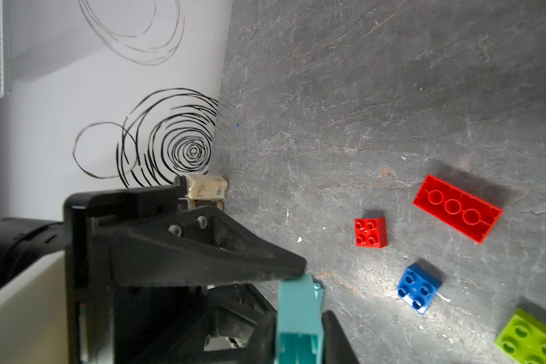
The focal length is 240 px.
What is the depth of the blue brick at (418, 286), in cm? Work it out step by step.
Actual span ≈ 3.5 cm
Opposite edges: (406, 302), (428, 274)
Span in pixels = √((428 - 406)² + (302 - 274)²) = 36 px
Distance = focal length · actual span / span in pixels = 240 · 3.5 / 36 = 23.3 cm
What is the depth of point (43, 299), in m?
0.09
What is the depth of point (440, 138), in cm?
24.6
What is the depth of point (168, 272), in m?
0.10
